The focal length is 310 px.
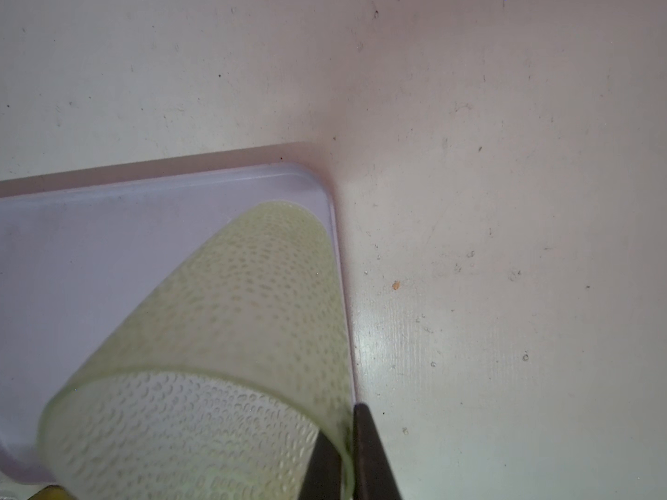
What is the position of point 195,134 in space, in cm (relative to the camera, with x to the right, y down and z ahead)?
(-10.4, -8.2, 23.8)

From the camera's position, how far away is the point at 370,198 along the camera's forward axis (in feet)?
0.780

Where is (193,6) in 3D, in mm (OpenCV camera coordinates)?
(-96, -158, 216)

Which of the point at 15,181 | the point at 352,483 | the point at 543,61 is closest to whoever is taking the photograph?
the point at 352,483

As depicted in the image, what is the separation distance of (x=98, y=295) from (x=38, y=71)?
0.168 metres

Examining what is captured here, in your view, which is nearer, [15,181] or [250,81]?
[250,81]

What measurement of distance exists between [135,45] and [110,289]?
7.22 inches

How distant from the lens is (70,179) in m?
0.256

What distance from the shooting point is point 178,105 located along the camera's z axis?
0.233 meters

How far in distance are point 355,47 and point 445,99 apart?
0.072m

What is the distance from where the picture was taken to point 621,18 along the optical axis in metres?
0.194

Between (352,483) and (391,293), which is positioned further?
(391,293)

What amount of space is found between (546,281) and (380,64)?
0.200m

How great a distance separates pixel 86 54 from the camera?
0.756 ft

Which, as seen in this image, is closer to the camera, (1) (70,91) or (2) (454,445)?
(1) (70,91)

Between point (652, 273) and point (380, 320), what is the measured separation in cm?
21.2

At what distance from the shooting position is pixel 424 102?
21.8 centimetres

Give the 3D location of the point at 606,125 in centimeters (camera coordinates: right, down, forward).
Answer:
(19.0, -8.1, 21.0)

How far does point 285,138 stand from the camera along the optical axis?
0.762 ft

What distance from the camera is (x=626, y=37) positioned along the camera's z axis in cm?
19.7

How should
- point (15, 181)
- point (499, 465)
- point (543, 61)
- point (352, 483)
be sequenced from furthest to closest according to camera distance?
point (499, 465)
point (15, 181)
point (543, 61)
point (352, 483)

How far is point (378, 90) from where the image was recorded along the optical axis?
0.219m

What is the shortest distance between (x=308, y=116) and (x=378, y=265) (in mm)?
119
